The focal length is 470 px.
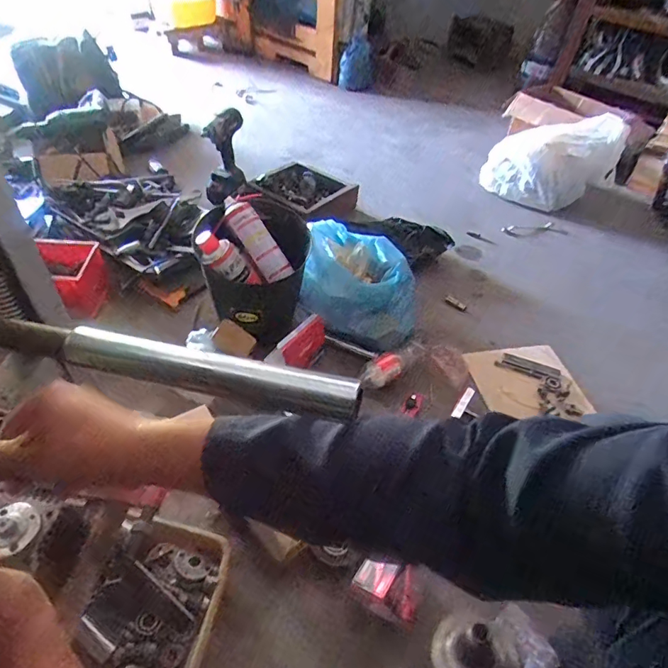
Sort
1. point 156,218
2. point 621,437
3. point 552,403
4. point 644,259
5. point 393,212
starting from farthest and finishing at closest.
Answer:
point 393,212, point 644,259, point 156,218, point 552,403, point 621,437

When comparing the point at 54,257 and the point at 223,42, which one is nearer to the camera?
the point at 54,257

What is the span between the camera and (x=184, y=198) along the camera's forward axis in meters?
1.233

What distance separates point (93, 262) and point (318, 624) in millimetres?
861

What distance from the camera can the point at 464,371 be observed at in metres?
1.016

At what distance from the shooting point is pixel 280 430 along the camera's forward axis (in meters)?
0.325

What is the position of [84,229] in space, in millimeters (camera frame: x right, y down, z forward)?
(-621, -260, 1173)

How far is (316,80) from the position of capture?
2360 millimetres

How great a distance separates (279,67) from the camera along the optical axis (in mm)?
2436

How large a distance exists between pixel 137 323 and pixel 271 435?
0.834 meters

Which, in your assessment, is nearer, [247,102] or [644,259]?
[644,259]

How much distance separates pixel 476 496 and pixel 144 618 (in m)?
0.558

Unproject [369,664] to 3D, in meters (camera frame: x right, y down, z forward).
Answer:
(0.049, 0.454, 0.649)

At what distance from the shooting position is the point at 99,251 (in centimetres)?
109.4

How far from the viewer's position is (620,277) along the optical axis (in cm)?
137.7

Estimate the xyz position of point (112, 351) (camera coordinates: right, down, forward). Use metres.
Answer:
(-0.137, 0.011, 0.293)

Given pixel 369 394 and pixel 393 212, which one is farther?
pixel 393 212

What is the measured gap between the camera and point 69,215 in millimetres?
1196

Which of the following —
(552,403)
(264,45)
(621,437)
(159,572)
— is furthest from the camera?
(264,45)

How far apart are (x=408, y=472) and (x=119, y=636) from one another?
1.781 ft

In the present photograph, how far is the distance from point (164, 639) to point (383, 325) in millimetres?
661

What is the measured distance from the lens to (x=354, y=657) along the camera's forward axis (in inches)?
25.75

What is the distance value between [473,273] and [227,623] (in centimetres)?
98.4
